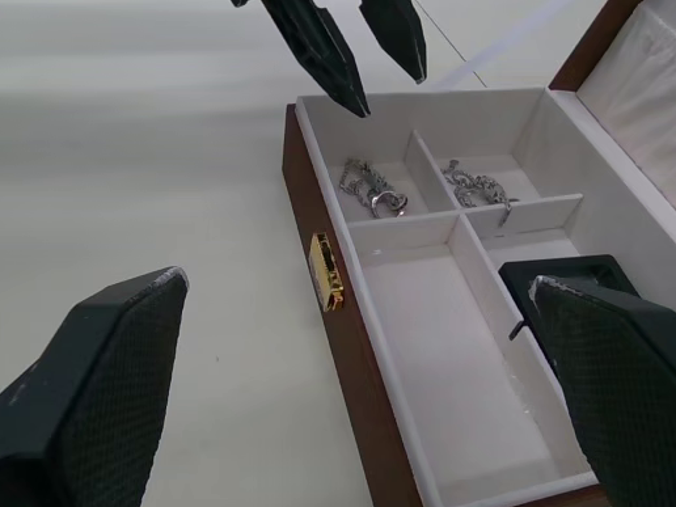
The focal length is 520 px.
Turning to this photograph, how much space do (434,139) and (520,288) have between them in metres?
0.116

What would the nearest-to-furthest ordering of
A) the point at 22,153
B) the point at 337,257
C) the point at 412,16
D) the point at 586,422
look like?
the point at 586,422
the point at 337,257
the point at 412,16
the point at 22,153

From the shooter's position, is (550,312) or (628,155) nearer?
(550,312)

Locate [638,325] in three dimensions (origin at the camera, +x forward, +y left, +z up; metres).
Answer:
(0.075, -0.044, -0.011)

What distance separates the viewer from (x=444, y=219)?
0.281m

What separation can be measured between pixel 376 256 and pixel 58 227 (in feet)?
0.580

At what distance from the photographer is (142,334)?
0.078 metres

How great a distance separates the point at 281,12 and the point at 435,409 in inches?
7.92

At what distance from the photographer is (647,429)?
7.2 centimetres

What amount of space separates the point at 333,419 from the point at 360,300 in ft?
0.202

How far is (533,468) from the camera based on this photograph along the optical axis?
8.77 inches

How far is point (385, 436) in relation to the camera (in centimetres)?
18.9

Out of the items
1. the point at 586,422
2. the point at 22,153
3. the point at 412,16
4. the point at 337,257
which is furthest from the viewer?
the point at 22,153

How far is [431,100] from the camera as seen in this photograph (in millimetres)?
311

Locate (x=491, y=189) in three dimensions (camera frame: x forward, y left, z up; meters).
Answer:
(0.333, -0.099, 0.041)

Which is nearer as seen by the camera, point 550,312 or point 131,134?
point 550,312

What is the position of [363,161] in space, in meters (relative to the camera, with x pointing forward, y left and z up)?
(0.326, -0.016, 0.058)

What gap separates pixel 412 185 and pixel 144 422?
26.8 centimetres

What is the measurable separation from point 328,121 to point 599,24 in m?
0.172

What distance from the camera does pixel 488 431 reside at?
233 mm

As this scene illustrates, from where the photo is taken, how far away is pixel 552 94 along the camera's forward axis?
32.4cm

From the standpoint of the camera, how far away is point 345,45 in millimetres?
246

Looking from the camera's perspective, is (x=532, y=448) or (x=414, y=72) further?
(x=414, y=72)
